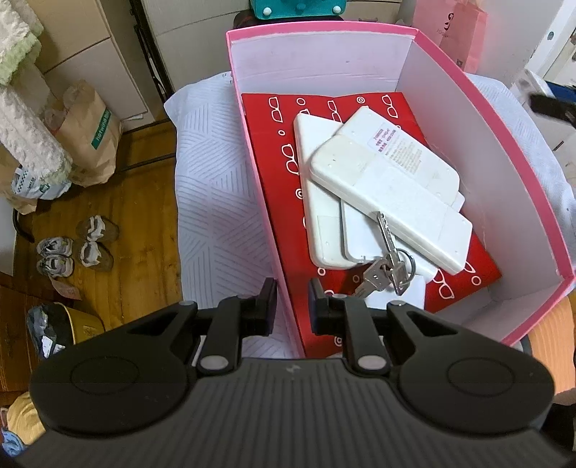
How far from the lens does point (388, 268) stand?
181 millimetres

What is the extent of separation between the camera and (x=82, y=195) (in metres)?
1.025

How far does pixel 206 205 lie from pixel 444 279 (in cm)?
22.7

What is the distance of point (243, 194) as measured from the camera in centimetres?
24.8

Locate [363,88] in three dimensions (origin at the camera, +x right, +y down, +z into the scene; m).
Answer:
(0.089, -0.162, 0.291)

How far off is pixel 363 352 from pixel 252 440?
3.7 centimetres

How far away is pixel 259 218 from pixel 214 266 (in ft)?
0.190

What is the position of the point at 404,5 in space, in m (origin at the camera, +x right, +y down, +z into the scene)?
(0.522, -0.987, 0.847)

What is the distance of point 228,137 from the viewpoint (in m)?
0.279

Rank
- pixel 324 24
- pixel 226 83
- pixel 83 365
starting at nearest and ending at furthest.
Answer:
pixel 83 365 < pixel 324 24 < pixel 226 83

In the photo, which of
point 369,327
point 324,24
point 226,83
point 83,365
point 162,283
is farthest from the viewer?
point 162,283

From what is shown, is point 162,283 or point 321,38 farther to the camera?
point 162,283

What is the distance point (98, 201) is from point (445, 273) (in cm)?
131.4

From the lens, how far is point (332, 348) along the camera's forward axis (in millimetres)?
178

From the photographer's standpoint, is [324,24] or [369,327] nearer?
[369,327]

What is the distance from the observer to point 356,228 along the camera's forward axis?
0.639 feet

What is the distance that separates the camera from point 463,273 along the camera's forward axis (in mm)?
205

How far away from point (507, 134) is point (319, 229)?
183mm

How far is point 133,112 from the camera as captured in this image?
104.7 centimetres

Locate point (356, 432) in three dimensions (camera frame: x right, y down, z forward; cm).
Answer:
(1.3, 4.0, 3.8)

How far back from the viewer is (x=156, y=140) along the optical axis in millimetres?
1127

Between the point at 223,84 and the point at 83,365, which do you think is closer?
the point at 83,365

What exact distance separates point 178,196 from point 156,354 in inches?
8.77
